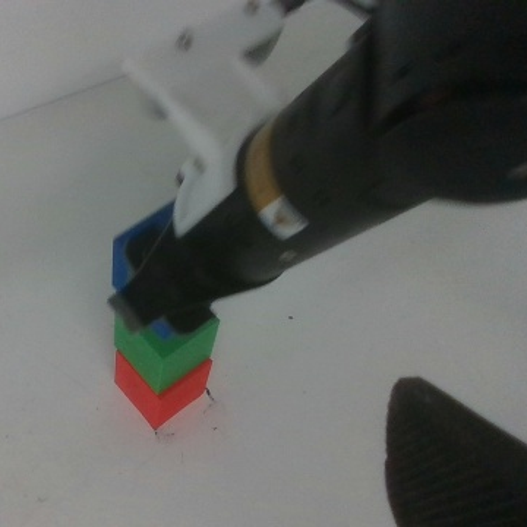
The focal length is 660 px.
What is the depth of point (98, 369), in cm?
51.7
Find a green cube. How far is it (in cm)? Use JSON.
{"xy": [164, 359], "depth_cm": 41.7}
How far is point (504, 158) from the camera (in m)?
0.166
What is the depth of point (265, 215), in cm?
24.0
